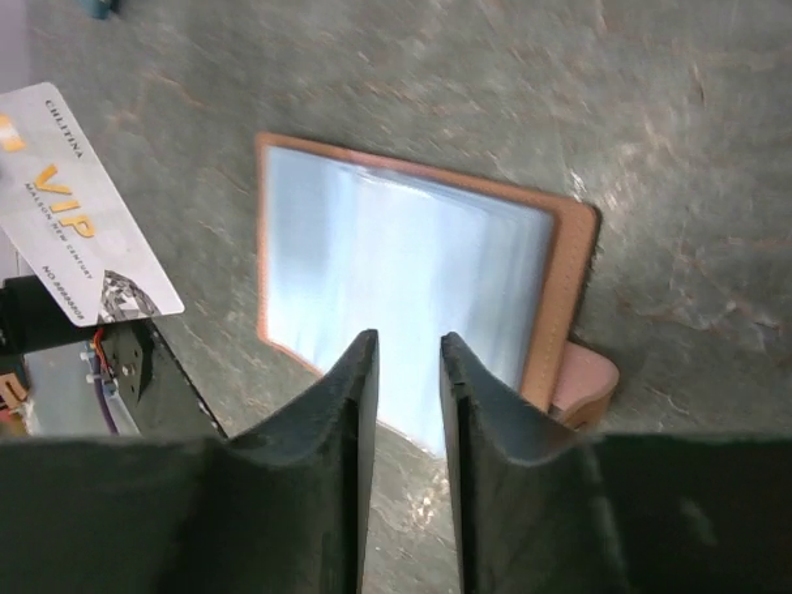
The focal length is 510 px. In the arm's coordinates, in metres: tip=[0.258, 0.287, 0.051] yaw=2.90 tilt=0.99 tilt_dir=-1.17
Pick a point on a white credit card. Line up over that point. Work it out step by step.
White credit card: pixel (65, 216)
Where the gripper would land: (465, 325)
Offset right in the picture ≈ -0.109 m
Offset up in the picture ≈ 0.037 m
Picture right, in the arm's axes = (cos(yaw), sin(yaw)) = (cos(2.90), sin(2.90)) = (-0.971, 0.239)
Picture up, in the arm's axes = (-sin(yaw), cos(yaw)) = (-0.239, -0.971)
Move = offset right × picture right + offset up × picture up = -0.109 × (-0.971, 0.239) + 0.037 × (-0.239, -0.971) = (0.097, -0.062) m
Target = tip + move = (0.258, 0.287) + (0.097, -0.062) = (0.355, 0.225) m
Length of the move = √(0.097² + (-0.062)²) = 0.115 m
Lined up before moving (within 0.02 m)? 0.115 ≥ 0.02, so no
